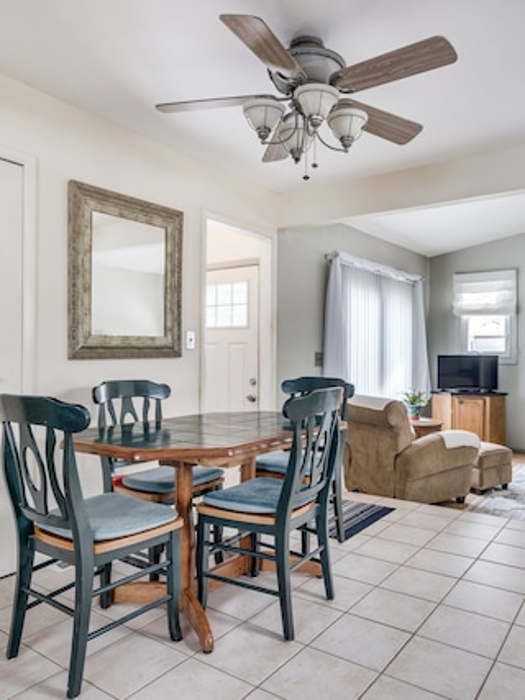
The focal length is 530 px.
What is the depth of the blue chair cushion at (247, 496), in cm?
217.8
